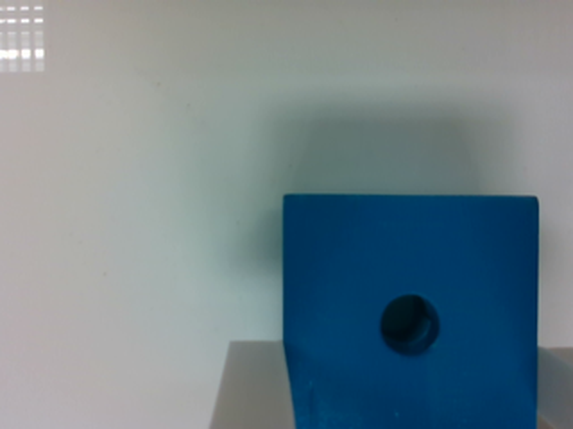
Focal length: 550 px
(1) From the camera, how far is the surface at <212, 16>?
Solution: about 24 centimeters
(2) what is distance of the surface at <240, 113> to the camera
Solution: about 25 centimeters
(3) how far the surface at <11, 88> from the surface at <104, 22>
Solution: about 5 centimeters
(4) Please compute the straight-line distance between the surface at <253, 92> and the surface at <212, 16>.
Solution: about 4 centimeters
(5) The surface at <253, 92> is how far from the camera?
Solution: about 25 centimeters
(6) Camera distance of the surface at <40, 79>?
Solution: about 24 centimeters
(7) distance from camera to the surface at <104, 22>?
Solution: about 24 centimeters
